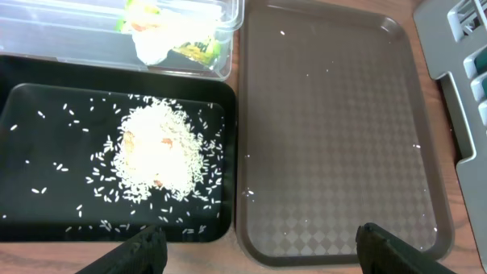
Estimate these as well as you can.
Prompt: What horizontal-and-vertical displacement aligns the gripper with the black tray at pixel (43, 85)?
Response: 10.2 in to the left and 0.0 in up.

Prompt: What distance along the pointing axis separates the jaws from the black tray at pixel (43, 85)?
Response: 9.5 in.

